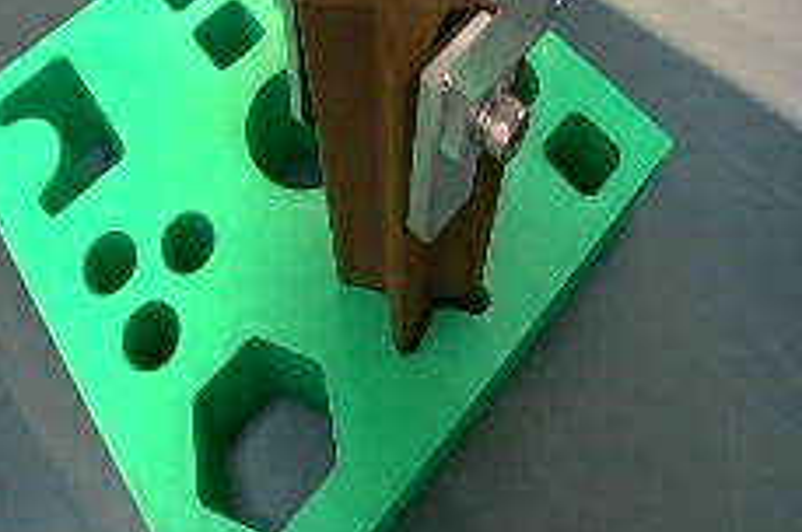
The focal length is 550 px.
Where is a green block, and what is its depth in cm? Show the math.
Location: (124, 166)
Opposite edges: (13, 63), (468, 419)
Apparent size = sqrt((468 - 13)**2 + (419 - 63)**2) = 578 px
Real size ~ 24.1 cm
Depth = focal length * real size / apparent size = 550 * 24.1 / 578 = 22.9 cm
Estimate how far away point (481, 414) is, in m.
0.24
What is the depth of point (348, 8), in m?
0.12
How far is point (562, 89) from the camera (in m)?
0.24
